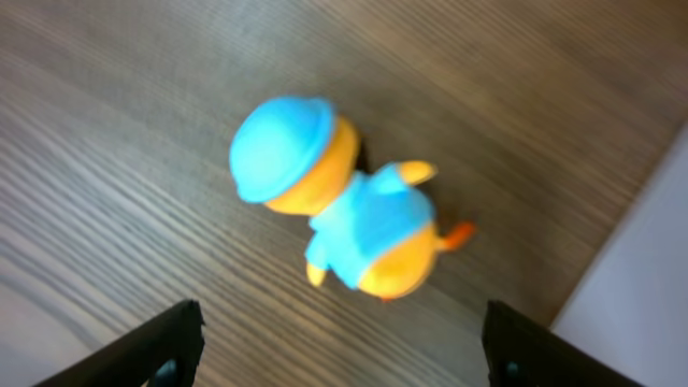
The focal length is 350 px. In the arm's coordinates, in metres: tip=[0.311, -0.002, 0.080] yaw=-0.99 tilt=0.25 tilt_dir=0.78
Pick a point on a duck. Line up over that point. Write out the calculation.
Duck: pixel (376, 243)
Going straight down, the gripper lands at: (348, 251)
Error right in the image ≈ 0.011 m
Error up in the image ≈ 0.005 m
Image right, in the arm's axes = (cos(yaw), sin(yaw)) = (cos(-0.99), sin(-0.99)) = (0.549, -0.836)
Image up, in the arm's axes = (-sin(yaw), cos(yaw)) = (0.836, 0.549)
Move = error right × image right + error up × image up = 0.011 × (0.549, -0.836) + 0.005 × (0.836, 0.549) = (0.010, -0.006) m
Target = tip + move = (0.311, -0.002) + (0.010, -0.006) = (0.321, -0.008) m
Length of the move = √(0.010² + (-0.006)²) = 0.012 m
Lined up before the move (within 0.02 m)? 0.012 < 0.02, so yes
